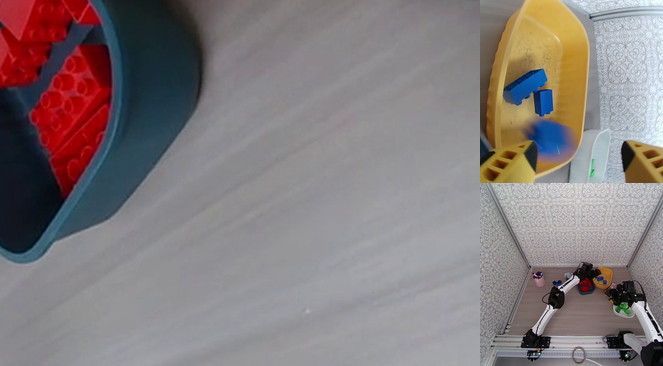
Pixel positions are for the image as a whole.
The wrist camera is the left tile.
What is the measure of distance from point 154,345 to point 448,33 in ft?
0.776

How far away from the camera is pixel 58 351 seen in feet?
1.305

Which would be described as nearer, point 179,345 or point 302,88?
point 302,88

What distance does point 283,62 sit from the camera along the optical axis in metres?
0.250

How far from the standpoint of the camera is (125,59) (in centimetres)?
21.9

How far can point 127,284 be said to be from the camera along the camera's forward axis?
0.336m

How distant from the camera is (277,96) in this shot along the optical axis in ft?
0.835

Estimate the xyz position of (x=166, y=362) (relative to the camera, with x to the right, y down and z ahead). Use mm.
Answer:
(-42, 103, 325)

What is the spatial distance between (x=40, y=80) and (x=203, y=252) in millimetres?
161

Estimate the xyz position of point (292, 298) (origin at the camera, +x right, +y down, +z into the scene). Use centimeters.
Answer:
(2.4, 5.2, 26.4)

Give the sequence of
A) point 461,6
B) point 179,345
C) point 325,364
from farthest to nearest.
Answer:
point 179,345, point 325,364, point 461,6

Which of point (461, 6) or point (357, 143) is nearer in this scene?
point (461, 6)

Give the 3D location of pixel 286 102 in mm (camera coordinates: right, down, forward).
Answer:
(20, -35, 252)

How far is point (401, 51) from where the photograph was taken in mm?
216

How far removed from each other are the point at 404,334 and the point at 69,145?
201 mm

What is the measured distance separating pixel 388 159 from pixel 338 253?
4.8cm

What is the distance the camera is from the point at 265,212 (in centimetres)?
26.7

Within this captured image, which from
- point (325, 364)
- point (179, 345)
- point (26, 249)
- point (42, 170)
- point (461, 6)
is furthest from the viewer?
point (42, 170)

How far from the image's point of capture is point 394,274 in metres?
0.230

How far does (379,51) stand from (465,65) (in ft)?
0.119

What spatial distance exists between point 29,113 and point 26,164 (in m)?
0.039

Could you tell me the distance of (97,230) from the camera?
34.5cm
